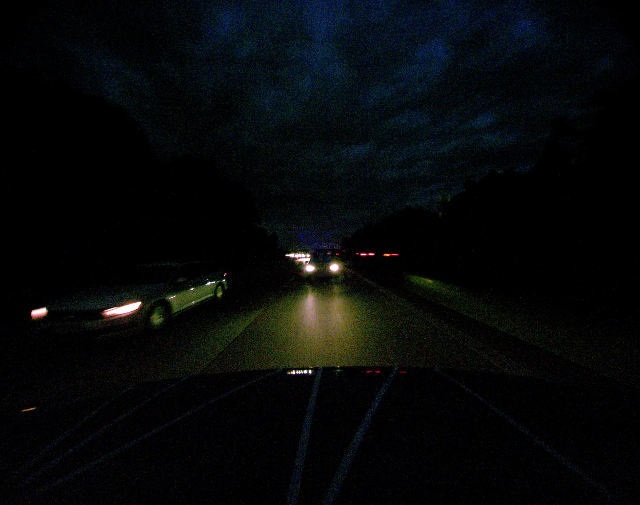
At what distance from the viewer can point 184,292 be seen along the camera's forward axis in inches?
215

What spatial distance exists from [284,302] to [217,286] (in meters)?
2.21

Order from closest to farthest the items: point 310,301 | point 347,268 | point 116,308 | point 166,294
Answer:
1. point 116,308
2. point 166,294
3. point 310,301
4. point 347,268

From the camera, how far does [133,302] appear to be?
14.3ft

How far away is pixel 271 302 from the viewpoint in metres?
7.75

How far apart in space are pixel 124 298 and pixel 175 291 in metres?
0.91

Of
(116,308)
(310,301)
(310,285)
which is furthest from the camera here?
(310,285)

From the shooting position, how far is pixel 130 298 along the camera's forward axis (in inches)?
176

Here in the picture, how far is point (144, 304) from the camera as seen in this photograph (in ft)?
14.2

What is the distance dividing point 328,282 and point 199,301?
23.6 ft

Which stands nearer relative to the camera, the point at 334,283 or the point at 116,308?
the point at 116,308

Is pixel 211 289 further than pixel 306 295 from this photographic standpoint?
No

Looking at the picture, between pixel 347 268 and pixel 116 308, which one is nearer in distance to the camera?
pixel 116 308

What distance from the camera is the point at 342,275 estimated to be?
51.1 ft

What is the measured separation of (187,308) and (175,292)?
0.58 m

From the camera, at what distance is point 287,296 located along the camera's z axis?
8739 millimetres

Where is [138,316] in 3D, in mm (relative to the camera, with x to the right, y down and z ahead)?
(-3517, 1178, 4324)

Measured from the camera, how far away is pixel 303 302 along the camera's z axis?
7537 mm

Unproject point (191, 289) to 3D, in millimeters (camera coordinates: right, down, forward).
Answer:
(-3336, 881, 5803)

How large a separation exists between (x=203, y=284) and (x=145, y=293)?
5.44 feet

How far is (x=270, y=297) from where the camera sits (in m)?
8.71

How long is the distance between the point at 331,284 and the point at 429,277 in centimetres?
542

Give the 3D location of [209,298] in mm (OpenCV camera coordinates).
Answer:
(-3306, 1304, 6669)
